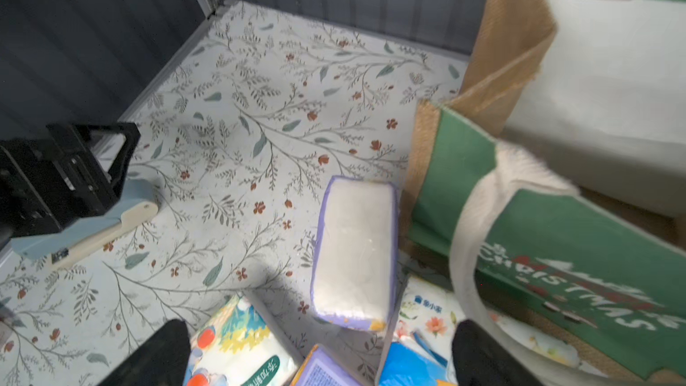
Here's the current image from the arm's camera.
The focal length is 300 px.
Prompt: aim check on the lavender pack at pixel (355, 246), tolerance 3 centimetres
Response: no

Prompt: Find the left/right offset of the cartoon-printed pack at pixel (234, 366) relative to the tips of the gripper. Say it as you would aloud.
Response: left by eight centimetres

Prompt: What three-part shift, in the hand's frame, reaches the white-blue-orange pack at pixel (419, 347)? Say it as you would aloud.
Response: right by eight centimetres / down by fourteen centimetres / forward by nine centimetres

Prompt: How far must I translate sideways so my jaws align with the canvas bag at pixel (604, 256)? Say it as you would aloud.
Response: right by thirteen centimetres

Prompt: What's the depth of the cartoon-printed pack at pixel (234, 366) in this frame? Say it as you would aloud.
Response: twenty-six centimetres

